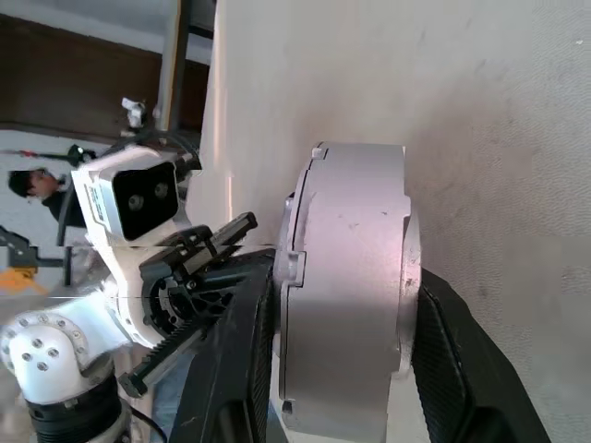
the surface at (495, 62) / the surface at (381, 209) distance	9.8 centimeters.
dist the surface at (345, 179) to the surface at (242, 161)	33.9 centimeters.
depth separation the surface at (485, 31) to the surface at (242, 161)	27.6 centimeters.
